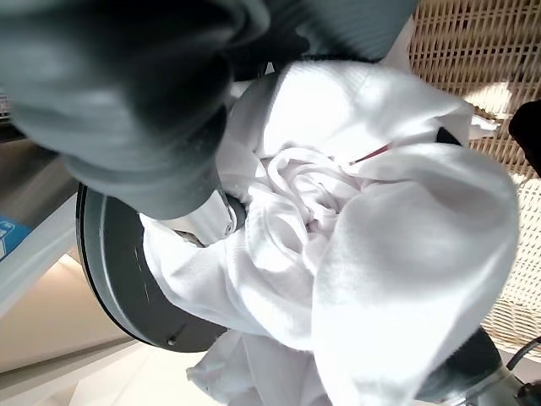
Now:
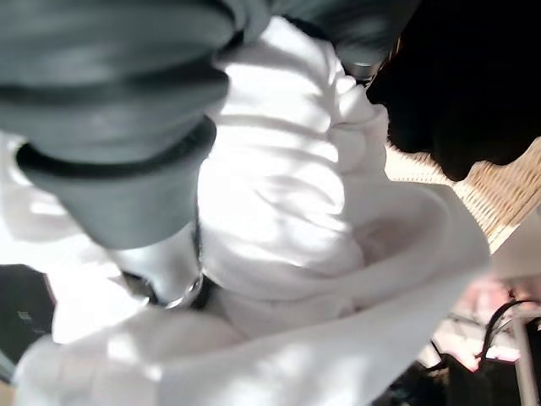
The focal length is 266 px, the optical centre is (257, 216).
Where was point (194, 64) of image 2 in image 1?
on the gripper
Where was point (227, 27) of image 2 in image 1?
on the gripper
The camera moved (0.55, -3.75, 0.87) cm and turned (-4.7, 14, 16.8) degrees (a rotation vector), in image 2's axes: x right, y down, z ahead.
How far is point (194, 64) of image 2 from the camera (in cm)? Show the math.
Match in image 1: it moves with the camera, so can't triangulate
Depth ≈ 5.7 cm
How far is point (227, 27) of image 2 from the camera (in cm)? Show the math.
Match in image 1: it moves with the camera, so can't triangulate
Depth ≈ 5.8 cm
